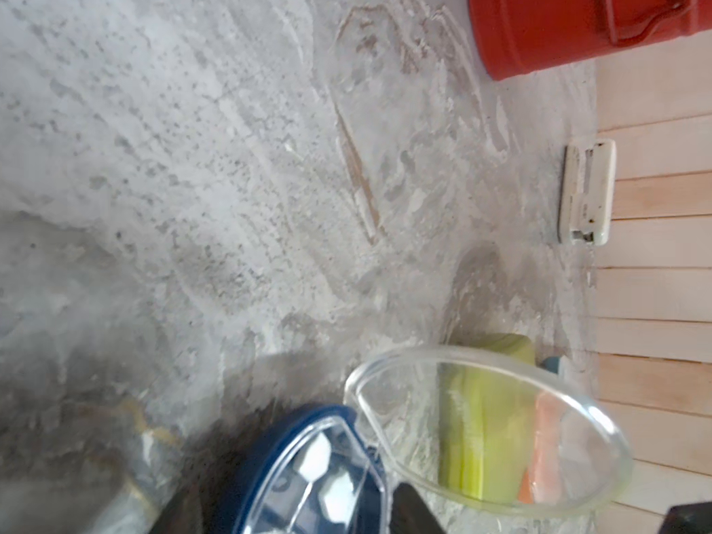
Query: How far from the camera would you say point <197, 284> is? Answer in a sentence.
Result: The image puts point <197, 284> at a depth of 11.2 cm.
Query: From where this photo was taken, how far away is point <583, 94>? Answer in a sentence.
Result: Relative to the camera, point <583, 94> sits at a depth of 57.8 cm.
Query: How much distance separates the camera from point <3, 276>? Answer in a sentence.
Result: As far as I can tell, point <3, 276> is 7.5 cm from the camera.
Query: I'd like to know how much farther point <387, 439> is than point <97, 106> from where the camera is. Answer in a sentence.
Result: Relative to the camera, point <387, 439> is deeper than point <97, 106> by 10.2 cm.
Query: Between point <194, 250> and point <13, 206>, which is nearer the lens? Answer in a sentence.
Result: Looking at point <13, 206> and point <194, 250>, what sits nearer the lens is point <13, 206>.
Query: Between point <583, 94> and point <3, 276>, how far is it? Answer in a sentence.
Result: The distance separating point <3, 276> and point <583, 94> is roughly 63.2 cm.
